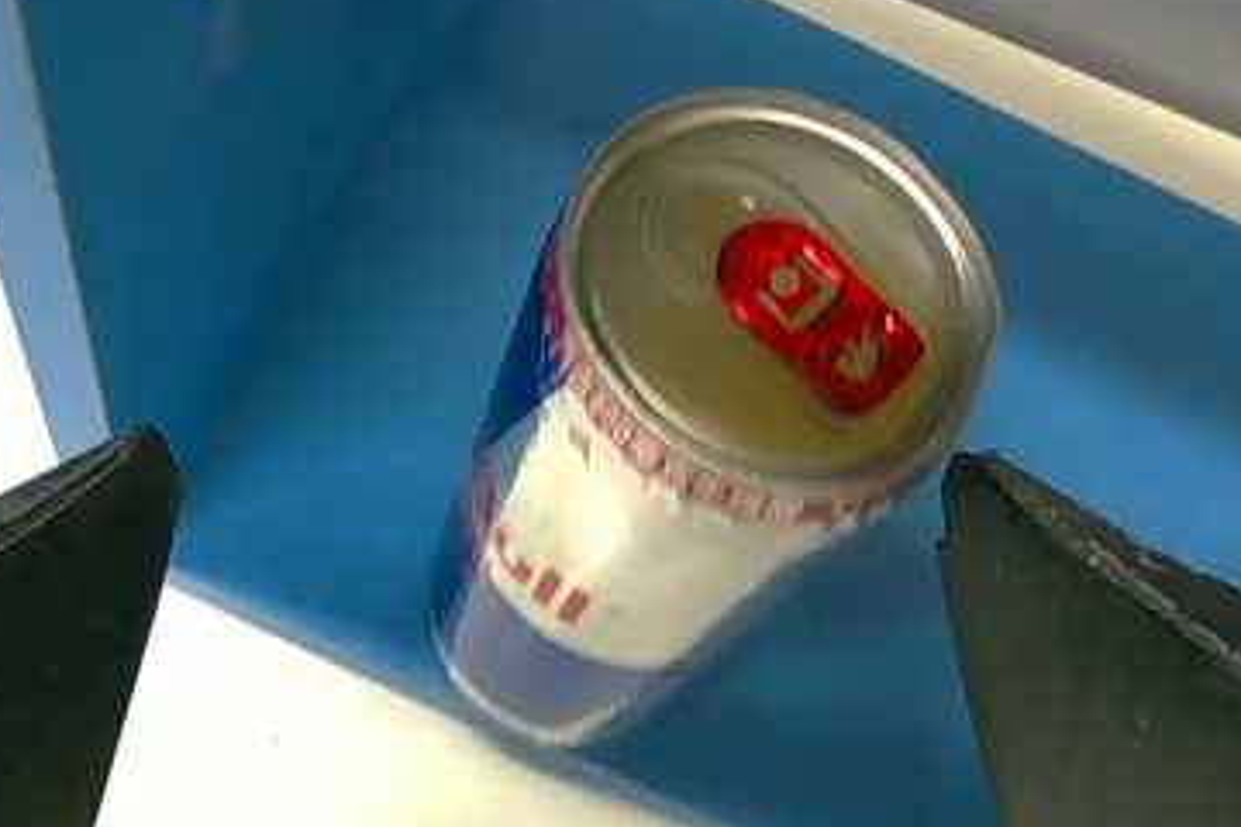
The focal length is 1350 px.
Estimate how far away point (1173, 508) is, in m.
0.309
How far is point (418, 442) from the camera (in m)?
0.274
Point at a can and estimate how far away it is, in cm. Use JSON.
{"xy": [760, 322], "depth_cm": 14.8}
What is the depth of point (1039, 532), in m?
0.118
